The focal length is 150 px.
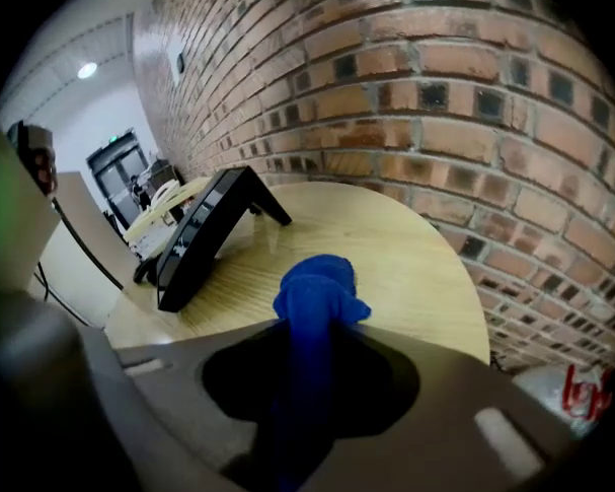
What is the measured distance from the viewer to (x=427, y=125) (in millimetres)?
155

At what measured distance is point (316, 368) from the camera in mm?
84

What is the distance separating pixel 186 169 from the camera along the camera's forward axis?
1.445 meters

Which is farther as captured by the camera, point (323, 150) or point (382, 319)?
point (323, 150)

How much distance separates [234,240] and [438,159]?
0.360m

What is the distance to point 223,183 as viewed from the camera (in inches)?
6.88

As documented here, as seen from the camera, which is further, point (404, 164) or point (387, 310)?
point (404, 164)

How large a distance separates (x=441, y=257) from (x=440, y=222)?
0.161 m

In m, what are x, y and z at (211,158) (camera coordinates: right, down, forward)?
(-0.581, -0.520, 0.761)

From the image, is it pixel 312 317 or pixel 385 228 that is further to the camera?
pixel 385 228

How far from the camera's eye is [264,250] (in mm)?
206

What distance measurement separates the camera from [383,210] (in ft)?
0.704

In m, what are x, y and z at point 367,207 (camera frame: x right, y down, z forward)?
(0.095, -0.062, 0.230)

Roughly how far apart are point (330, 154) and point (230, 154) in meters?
0.529

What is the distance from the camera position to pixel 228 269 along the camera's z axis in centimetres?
19.3

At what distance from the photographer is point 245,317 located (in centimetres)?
13.6

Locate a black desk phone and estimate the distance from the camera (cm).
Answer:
(204, 234), 14.8 cm

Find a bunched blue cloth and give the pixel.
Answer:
[316, 290]

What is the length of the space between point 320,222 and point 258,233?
0.331 ft
